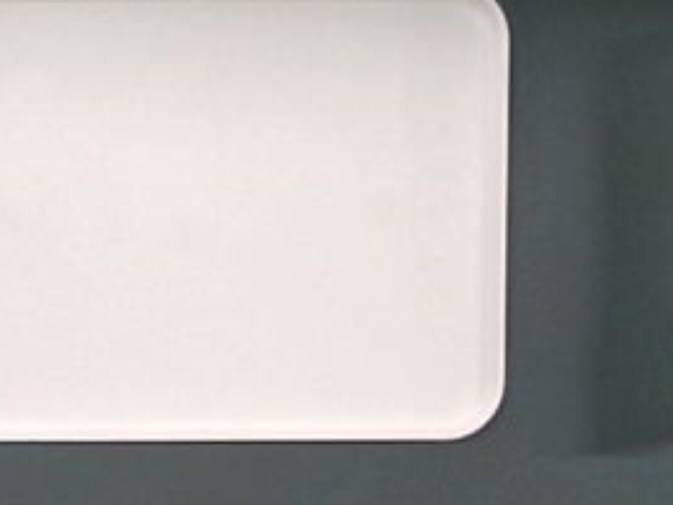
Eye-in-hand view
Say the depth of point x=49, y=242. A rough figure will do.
52 cm
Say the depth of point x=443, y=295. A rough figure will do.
54 cm
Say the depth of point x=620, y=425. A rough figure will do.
54 cm
